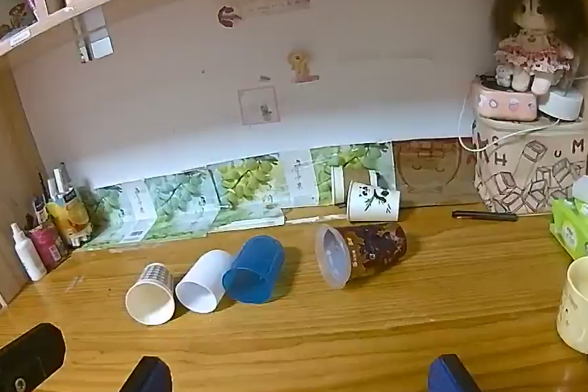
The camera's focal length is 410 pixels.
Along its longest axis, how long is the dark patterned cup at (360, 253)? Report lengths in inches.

5.0in

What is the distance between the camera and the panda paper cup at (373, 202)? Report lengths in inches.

25.9in

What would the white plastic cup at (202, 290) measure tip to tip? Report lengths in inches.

3.9in

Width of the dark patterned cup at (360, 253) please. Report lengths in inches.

2.8in

